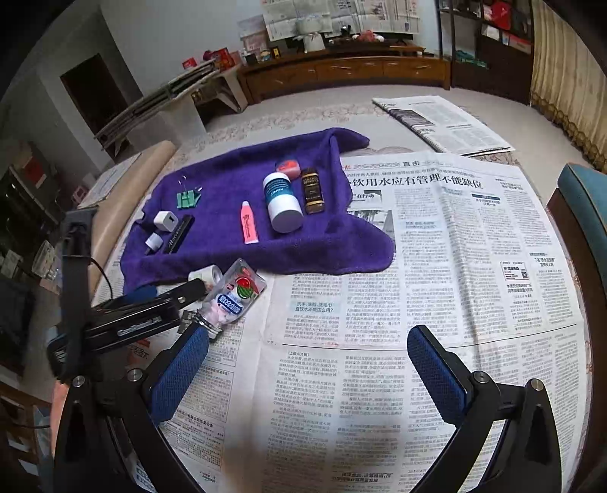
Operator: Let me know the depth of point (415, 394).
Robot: 0.150 m
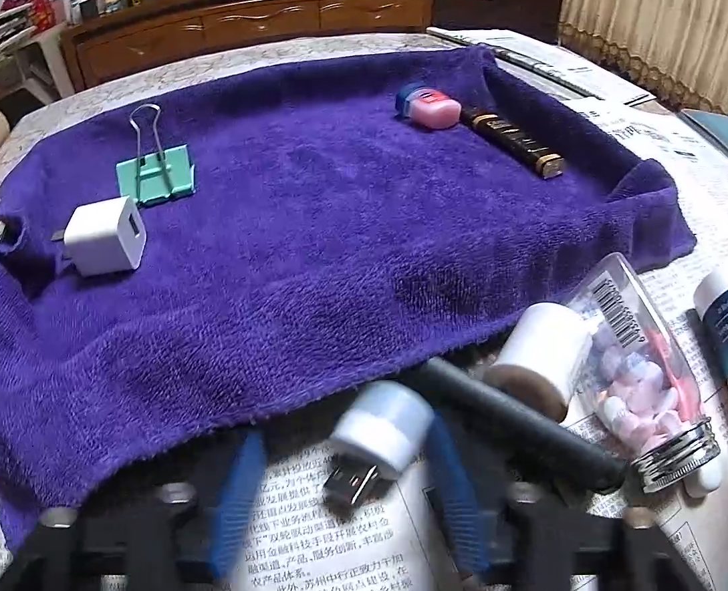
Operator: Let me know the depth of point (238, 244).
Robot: 0.168 m
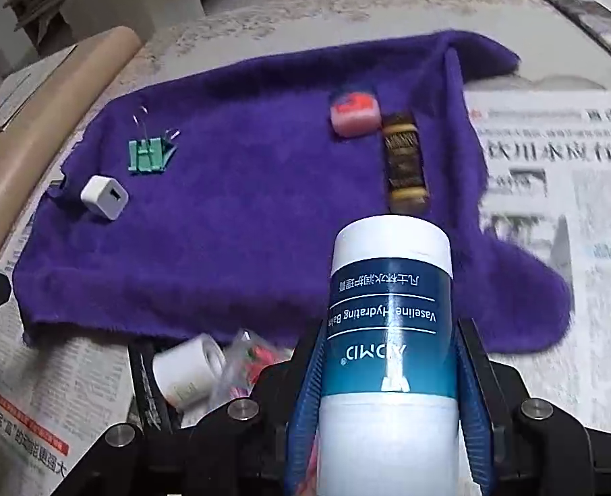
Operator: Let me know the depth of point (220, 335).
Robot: 0.205 m
